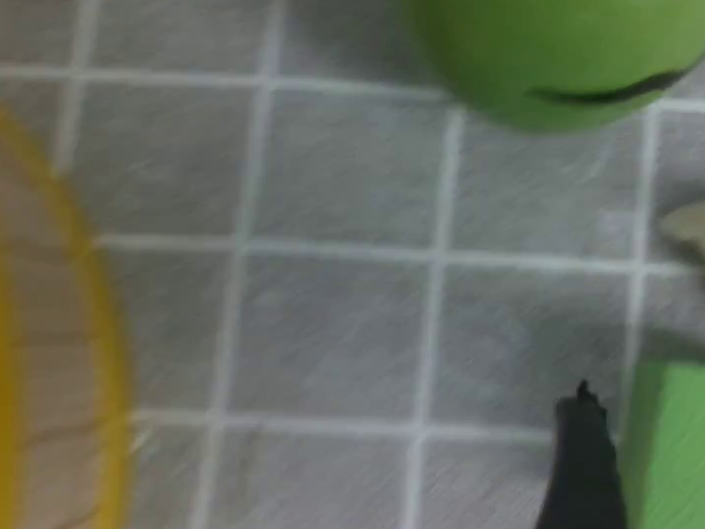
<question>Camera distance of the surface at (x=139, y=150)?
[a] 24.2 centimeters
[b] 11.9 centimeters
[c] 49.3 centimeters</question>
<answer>[a]</answer>
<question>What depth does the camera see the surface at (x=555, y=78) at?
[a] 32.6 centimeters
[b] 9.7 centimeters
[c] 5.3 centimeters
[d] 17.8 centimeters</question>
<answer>[d]</answer>
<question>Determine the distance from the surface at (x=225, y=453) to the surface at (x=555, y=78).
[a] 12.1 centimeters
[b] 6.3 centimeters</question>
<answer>[a]</answer>
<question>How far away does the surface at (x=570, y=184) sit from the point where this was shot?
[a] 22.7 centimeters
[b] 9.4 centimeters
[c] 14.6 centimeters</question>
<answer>[a]</answer>
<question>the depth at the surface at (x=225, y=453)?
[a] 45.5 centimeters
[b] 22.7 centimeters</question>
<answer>[b]</answer>
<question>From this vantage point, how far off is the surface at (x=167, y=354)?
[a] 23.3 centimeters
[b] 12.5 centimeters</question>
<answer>[a]</answer>
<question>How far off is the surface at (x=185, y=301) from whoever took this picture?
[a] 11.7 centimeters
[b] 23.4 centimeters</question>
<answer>[b]</answer>
